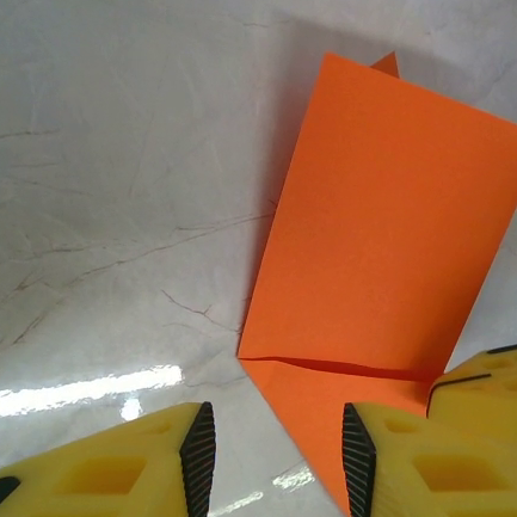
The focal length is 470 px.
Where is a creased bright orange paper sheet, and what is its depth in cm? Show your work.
Location: (406, 180)
Edge pixels: (288, 431), (436, 95)
Size in pixels = sqrt((436 - 288)**2 + (431 - 95)**2) = 367 px
Real size ~ 12.4 cm
Depth = focal length * real size / size in pixels = 470 * 12.4 / 367 = 15.9 cm
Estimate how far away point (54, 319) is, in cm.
10.7
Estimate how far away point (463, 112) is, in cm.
14.6
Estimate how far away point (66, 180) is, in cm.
10.3
